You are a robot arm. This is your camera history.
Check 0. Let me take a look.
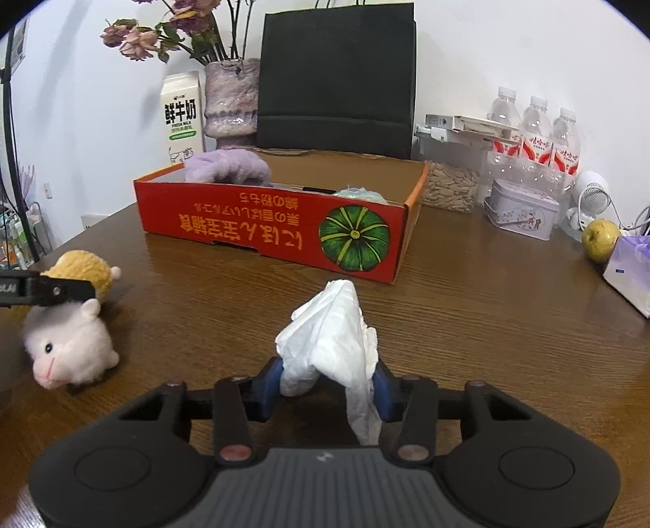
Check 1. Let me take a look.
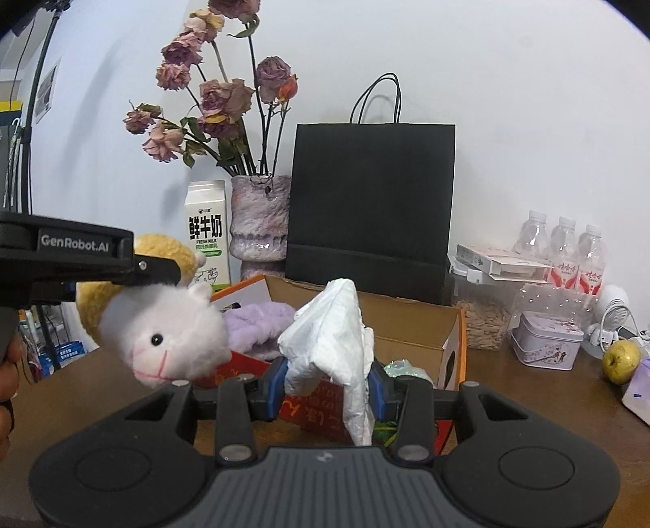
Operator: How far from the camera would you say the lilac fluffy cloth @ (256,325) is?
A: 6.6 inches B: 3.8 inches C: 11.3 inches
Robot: C
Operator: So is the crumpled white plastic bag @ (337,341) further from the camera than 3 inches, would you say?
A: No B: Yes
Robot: B
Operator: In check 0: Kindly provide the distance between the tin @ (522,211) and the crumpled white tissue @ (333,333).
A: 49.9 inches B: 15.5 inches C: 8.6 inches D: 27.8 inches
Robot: B
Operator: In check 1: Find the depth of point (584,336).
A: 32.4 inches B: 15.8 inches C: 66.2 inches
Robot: B
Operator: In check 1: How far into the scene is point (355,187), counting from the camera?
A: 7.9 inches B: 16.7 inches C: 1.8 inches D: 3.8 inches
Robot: B
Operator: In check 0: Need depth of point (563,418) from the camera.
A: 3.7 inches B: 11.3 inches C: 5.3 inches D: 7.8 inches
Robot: C
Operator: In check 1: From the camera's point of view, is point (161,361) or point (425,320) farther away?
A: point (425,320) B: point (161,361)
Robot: A
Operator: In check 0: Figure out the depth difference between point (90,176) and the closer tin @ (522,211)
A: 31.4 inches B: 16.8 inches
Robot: B
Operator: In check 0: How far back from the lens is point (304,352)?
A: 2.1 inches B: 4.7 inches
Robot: B
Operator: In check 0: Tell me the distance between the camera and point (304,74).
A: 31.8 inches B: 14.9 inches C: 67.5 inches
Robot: B
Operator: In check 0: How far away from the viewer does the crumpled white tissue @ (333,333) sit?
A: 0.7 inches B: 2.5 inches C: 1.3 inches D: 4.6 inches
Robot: D
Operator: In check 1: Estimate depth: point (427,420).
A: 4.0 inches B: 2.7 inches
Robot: B
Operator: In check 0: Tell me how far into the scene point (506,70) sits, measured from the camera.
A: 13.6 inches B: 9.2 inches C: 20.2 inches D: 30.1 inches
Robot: A
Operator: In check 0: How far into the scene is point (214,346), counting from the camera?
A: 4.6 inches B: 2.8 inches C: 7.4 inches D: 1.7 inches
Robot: C
